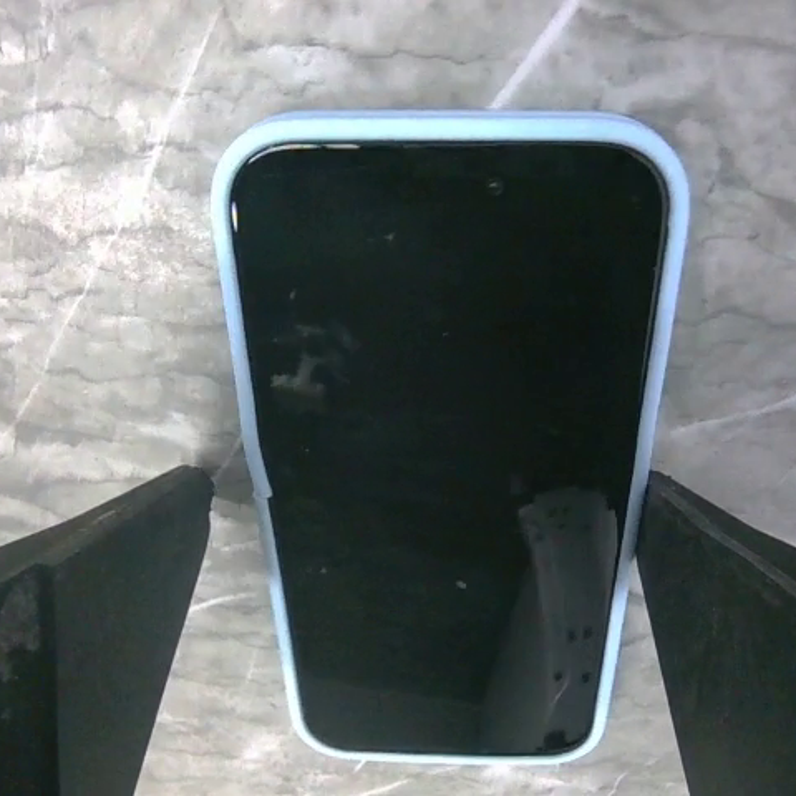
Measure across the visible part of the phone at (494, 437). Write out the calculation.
Actual size ~ 7.7 cm
Opposite edges: (243, 434), (654, 439)
Size in the image = sqrt((654 - 243)**2 + (439 - 434)**2) = 411 px
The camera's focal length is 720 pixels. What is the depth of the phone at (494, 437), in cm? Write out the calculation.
Distance from the camera = focal length * actual size / size in the image = 720 * 7.7 / 411 = 13.5 cm
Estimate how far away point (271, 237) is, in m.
0.116
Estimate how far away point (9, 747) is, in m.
0.083
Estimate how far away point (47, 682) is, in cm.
9.1
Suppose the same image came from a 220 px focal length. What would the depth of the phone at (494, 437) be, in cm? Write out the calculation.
Distance from the camera = focal length * actual size / size in the image = 220 * 7.7 / 411 = 4.1 cm
